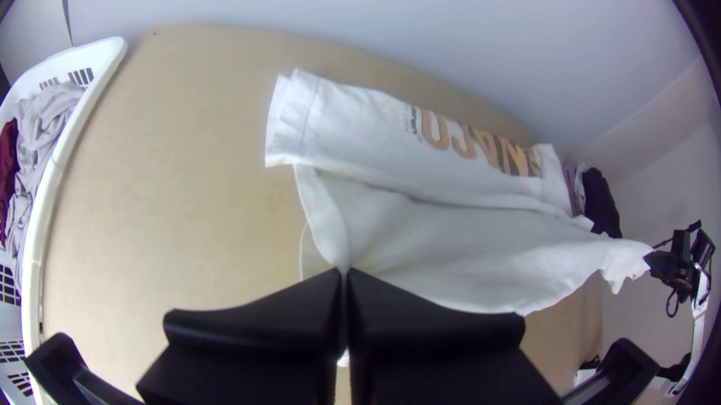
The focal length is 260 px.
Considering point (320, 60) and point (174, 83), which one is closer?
point (174, 83)

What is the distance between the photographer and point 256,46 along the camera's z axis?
307mm

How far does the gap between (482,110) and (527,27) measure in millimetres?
256

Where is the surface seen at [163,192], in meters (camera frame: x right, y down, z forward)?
(-0.182, -0.010, 0.191)

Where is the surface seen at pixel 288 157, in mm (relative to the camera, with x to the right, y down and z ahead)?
(-71, -45, 248)

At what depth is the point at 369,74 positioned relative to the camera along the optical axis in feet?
1.228

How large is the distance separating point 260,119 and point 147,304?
222 mm

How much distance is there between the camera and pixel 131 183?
0.581 ft

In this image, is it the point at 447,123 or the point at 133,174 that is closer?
the point at 133,174

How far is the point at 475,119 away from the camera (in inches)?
18.16

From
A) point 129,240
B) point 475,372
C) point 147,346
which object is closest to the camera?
point 475,372

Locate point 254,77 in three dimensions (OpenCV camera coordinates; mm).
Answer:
(-132, -160, 283)

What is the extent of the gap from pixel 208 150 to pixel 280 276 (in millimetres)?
144

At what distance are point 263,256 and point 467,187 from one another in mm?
272

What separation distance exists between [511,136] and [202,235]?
610 mm

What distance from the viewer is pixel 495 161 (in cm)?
38.4

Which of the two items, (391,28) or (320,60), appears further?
(391,28)

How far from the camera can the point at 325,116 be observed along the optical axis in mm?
267

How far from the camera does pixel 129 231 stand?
163 millimetres

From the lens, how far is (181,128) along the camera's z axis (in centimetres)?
21.9

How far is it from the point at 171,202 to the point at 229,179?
62 mm

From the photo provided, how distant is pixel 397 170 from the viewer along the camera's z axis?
0.930ft

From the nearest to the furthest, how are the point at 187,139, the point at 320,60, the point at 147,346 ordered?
the point at 147,346 < the point at 187,139 < the point at 320,60
